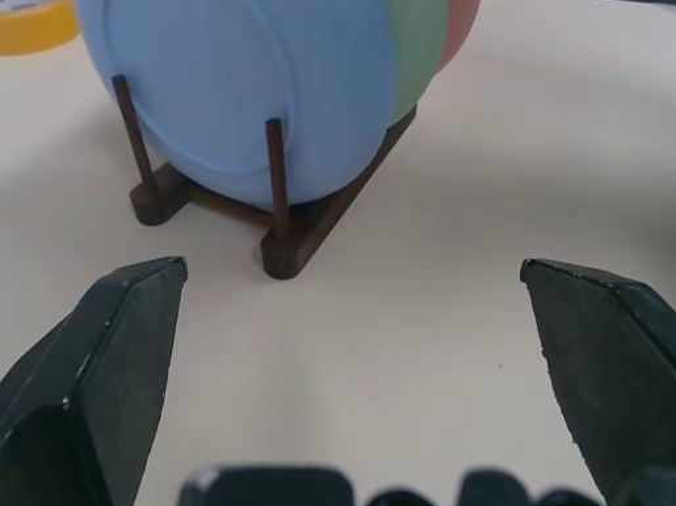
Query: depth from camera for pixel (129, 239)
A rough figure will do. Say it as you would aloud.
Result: Three hundred four millimetres.
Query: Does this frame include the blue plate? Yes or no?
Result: Yes.
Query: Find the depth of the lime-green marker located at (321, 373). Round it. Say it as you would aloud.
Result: Not in the image.
